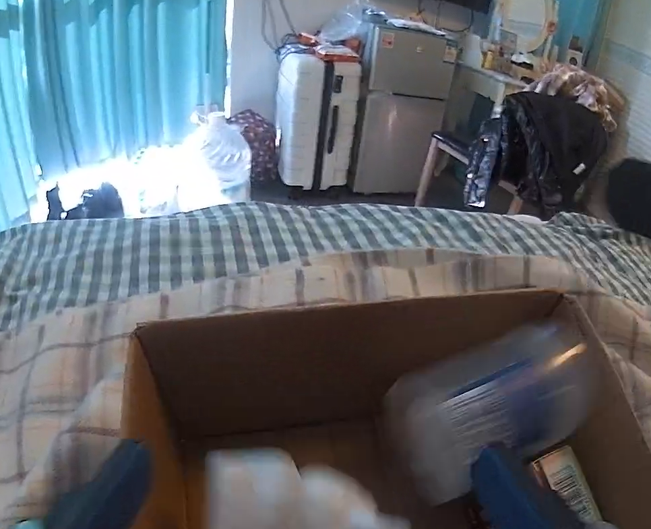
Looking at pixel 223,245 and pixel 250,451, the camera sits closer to pixel 250,451.
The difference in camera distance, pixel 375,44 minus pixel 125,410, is one thousand four hundred nine millimetres.
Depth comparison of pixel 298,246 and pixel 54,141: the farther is pixel 54,141.
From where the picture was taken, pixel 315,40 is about one thousand six hundred seventeen millimetres away.
